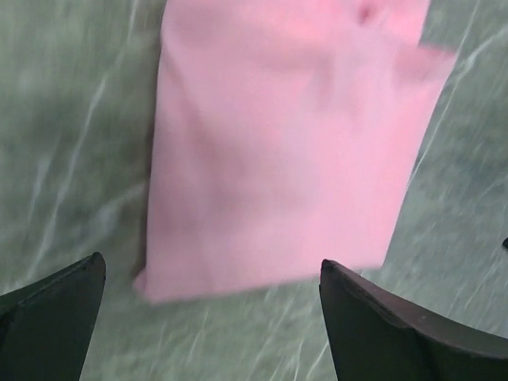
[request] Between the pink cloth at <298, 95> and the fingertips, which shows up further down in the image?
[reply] The fingertips.
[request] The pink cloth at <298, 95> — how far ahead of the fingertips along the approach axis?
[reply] 0.131 metres.
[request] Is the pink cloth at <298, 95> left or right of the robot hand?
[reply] Right.
